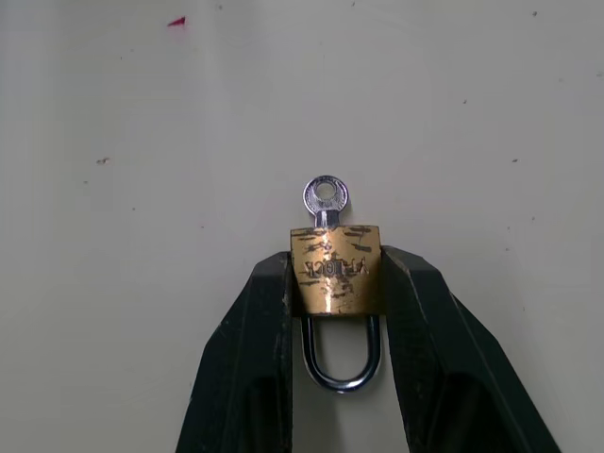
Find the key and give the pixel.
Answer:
column 327, row 198
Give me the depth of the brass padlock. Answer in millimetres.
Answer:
95
